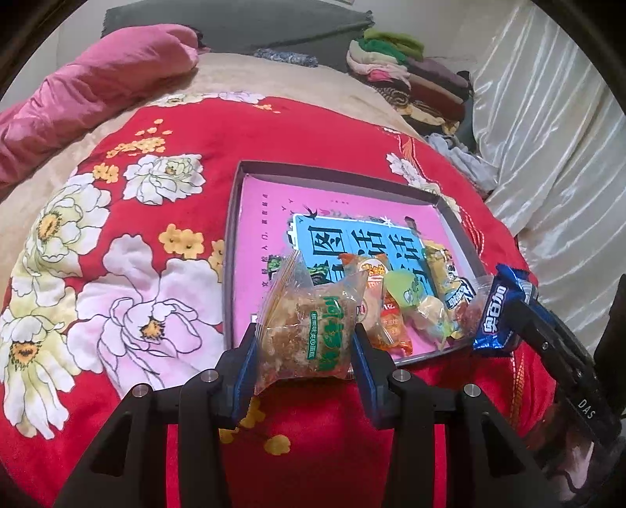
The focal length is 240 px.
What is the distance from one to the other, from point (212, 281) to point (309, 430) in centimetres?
13.7

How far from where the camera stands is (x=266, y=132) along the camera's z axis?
364 millimetres

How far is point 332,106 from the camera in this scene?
0.591 metres

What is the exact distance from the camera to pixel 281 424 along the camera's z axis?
0.138 meters

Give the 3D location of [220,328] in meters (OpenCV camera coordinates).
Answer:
(-0.067, 0.047, 0.174)

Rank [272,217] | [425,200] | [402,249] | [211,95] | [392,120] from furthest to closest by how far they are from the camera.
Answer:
1. [392,120]
2. [211,95]
3. [425,200]
4. [402,249]
5. [272,217]

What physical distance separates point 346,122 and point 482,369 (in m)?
0.553

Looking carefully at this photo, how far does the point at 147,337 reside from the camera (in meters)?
0.145

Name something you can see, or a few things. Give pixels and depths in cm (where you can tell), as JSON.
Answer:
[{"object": "red flowered blanket", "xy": [157, 274], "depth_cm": 17.9}, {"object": "grey-rimmed tray", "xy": [235, 219]}]

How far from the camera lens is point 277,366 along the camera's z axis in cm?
9.3

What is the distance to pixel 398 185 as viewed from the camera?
31.2cm

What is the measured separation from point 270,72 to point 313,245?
1008 mm

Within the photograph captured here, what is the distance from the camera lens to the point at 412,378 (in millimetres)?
74

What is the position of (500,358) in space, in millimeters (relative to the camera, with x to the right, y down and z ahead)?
(237, 113, 212)

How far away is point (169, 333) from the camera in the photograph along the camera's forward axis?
0.522ft

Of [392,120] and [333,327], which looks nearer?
[333,327]

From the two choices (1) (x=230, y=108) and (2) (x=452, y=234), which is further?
(1) (x=230, y=108)

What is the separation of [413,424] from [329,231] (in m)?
0.222
